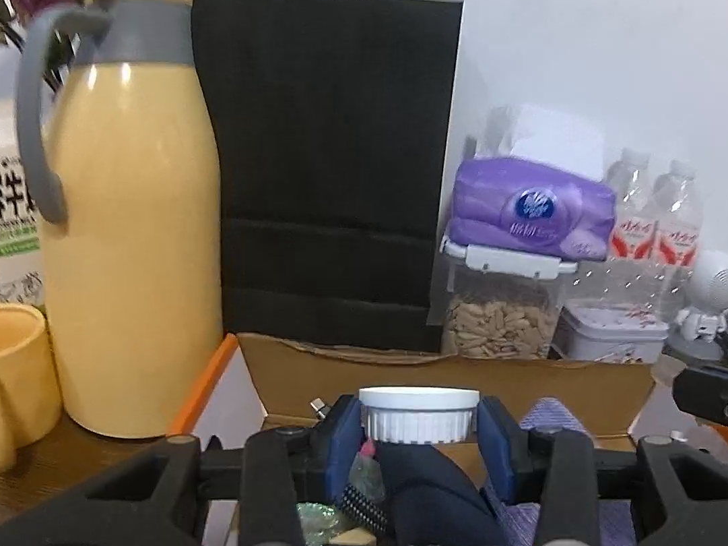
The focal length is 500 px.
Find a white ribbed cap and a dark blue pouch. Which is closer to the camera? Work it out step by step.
White ribbed cap: pixel (419, 417), depth: about 13.1 cm
Dark blue pouch: pixel (438, 498), depth: about 21.2 cm
Compare the depths: 13.1 < 21.2
Closer to the camera: white ribbed cap
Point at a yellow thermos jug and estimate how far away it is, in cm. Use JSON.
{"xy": [135, 238], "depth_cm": 26.8}
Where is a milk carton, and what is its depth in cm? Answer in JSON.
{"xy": [11, 211], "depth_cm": 31.8}
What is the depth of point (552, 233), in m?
0.399
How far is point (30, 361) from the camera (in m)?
0.261
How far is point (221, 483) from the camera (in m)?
0.090
